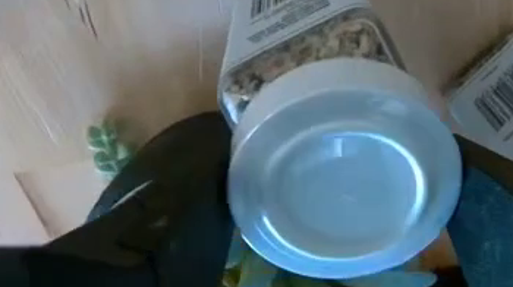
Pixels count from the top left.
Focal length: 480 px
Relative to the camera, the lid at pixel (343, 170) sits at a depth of 9 cm.
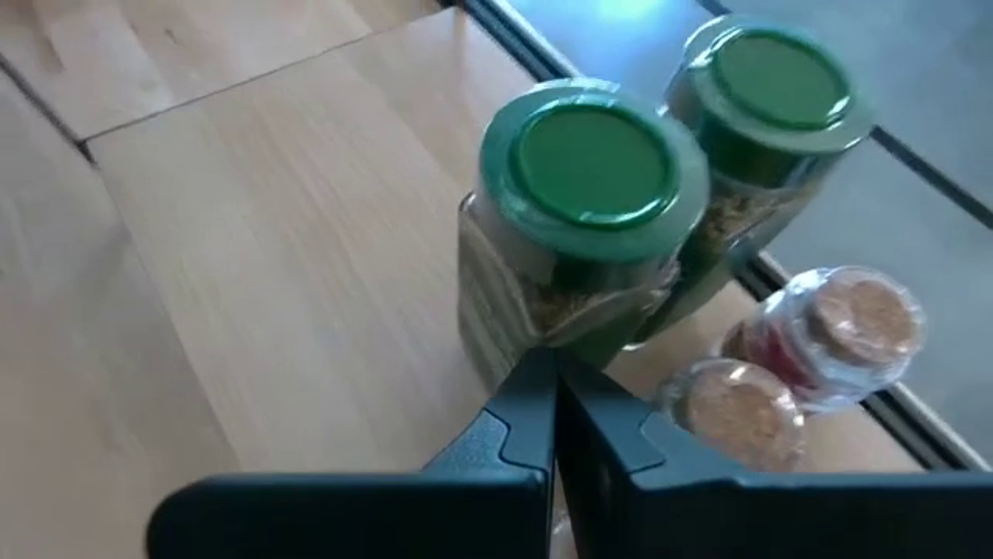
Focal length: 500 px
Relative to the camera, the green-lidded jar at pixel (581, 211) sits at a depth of 9 cm.
